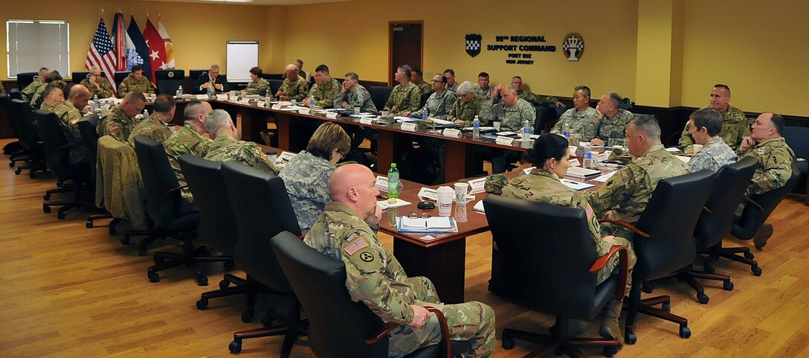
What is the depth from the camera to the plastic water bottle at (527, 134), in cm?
677.0
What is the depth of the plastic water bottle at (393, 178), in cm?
437.9
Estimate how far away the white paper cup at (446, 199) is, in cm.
393.8
